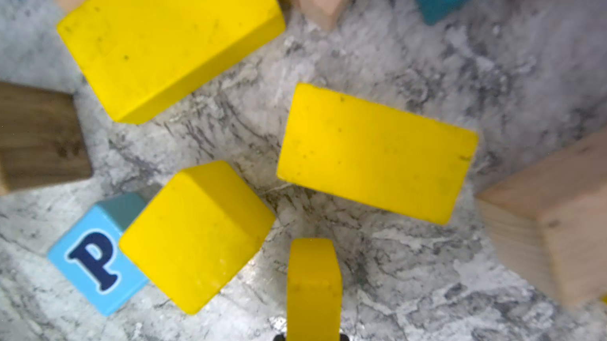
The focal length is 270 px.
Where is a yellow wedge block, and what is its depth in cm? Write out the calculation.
Location: (315, 282)
Edge pixels: (287, 333), (339, 335)
Span in the image = √((339 - 287)² + (335 - 333)²) = 52 px
True span ≈ 1.4 cm
Depth = focal length × true span / span in the image = 270 × 1.4 / 52 = 7.3 cm
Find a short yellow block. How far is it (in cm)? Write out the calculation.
Location: (199, 231)
Edge pixels: (159, 192), (238, 270)
Span in the image = √((238 - 159)² + (270 - 192)²) = 111 px
True span ≈ 2.9 cm
Depth = focal length × true span / span in the image = 270 × 2.9 / 111 = 7.1 cm
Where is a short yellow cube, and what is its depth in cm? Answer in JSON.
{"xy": [178, 19], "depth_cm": 7.5}
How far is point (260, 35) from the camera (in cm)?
8.0
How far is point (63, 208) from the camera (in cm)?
10.3
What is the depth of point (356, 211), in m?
0.098
